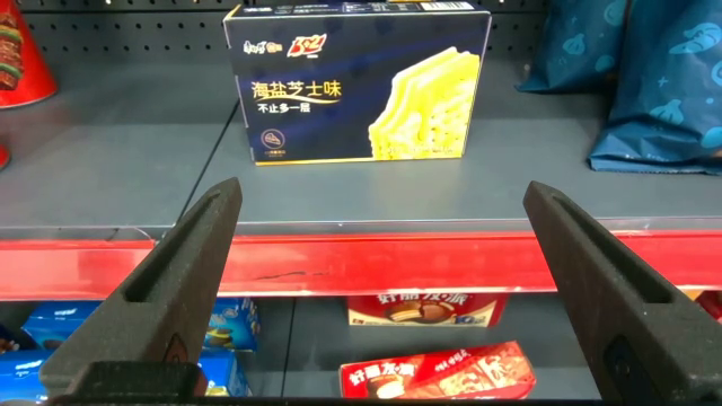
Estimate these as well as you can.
> Does the spot at 602,246 lie farther from the camera than the navy box at 361,85?
no
> Estimate how far from the lens the spot at 26,123 is. Answer in a sentence.
The distance between the lens and the spot at 26,123 is 36.7 cm.
> Now determine: the spot at 305,58 or the spot at 424,338, which is farther from the camera? Answer in a sentence.
Of the spot at 305,58 and the spot at 424,338, the one farther from the camera is the spot at 424,338.
> please estimate depth for the spot at 624,107
Answer in a sentence.
The camera sees the spot at 624,107 at a depth of 29.7 cm.
> Estimate the camera's range to the spot at 174,174. Answer in a sentence.
From where the picture was taken, the spot at 174,174 is about 29.8 cm away.
> Less than 60 cm from the camera: is that where the spot at 690,144 is?
yes
